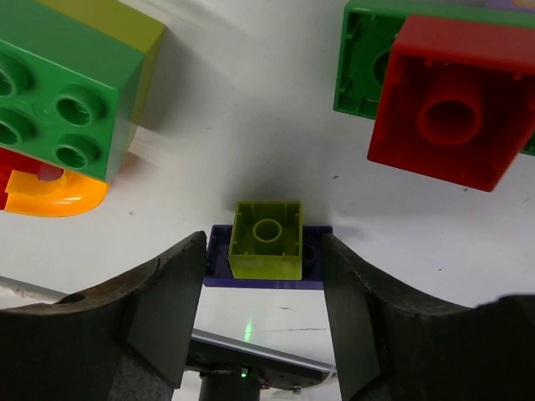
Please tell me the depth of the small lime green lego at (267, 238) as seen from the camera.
6.1 inches
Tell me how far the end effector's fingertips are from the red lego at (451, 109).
3.7 inches
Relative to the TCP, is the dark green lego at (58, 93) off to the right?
no
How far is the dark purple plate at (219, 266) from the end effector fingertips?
1.1 inches
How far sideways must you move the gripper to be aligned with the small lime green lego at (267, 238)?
right: 0.1 inches
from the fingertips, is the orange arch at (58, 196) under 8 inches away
yes
